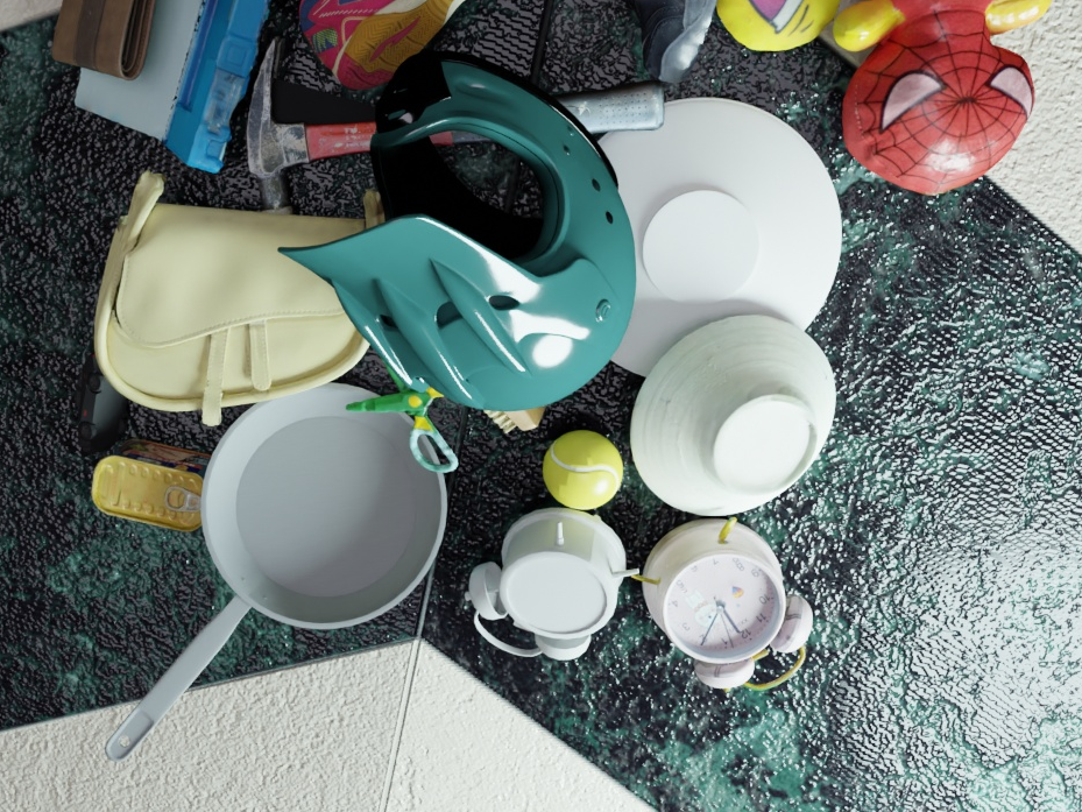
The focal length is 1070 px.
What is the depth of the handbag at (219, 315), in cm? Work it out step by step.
Opposite edges: (94, 342), (367, 344)
Actual span ≈ 21.5 cm
Apparent span = √((367 − 94)² + (344 − 342)²) = 273 px
Distance = focal length × actual span / apparent span = 1070 × 21.5 / 273 = 84.3 cm
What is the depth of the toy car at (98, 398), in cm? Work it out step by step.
Opposite edges: (91, 352), (86, 455)
Actual span ≈ 8.8 cm
Apparent span = √((91 − 86)² + (455 − 352)²) = 103 px
Distance = focal length × actual span / apparent span = 1070 × 8.8 / 103 = 91.4 cm
